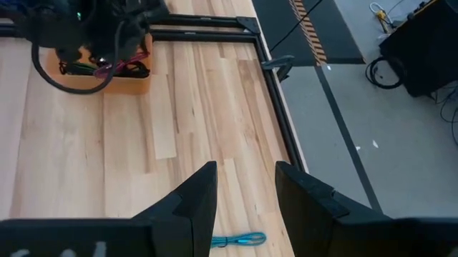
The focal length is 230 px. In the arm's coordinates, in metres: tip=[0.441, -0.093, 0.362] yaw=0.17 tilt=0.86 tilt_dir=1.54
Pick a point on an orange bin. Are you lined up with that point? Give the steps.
Orange bin: at (124, 86)
Where the gripper would land if lowered vertically: (187, 229)
Error right in the picture ≈ -0.151 m
Error up in the picture ≈ 0.261 m
Picture right, in the arm's axes = (cos(yaw), sin(yaw)) = (cos(0.17), sin(0.17)) = (0.986, 0.169)
Picture up, in the arm's axes = (-sin(yaw), cos(yaw)) = (-0.169, 0.986)
Move = error right * picture right + error up * picture up = -0.151 * (0.986, 0.169) + 0.261 * (-0.169, 0.986) = (-0.193, 0.232) m
Target = tip + move = (0.441, -0.093) + (-0.193, 0.232) = (0.248, 0.139) m
Length of the move = sqrt((-0.193)^2 + 0.232^2) = 0.302 m
Lined up (within 0.02 m)? 0.302 >= 0.02, so no
